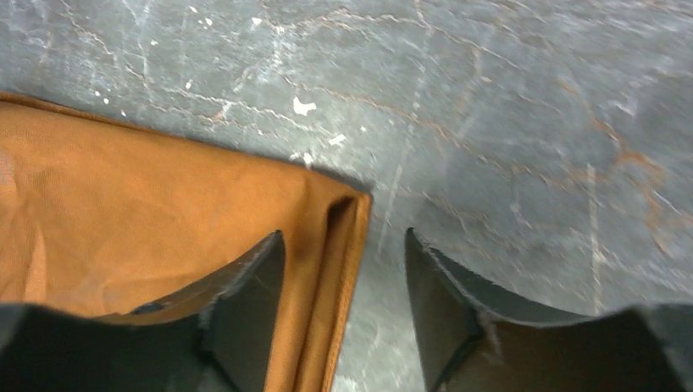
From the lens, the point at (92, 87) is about 20.4 cm away.
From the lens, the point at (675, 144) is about 13.0 cm away.
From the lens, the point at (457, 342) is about 8.0 cm away.
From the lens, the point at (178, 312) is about 6.9 cm away.
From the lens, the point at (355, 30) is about 15.9 cm away.
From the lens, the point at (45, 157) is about 21.0 cm away.
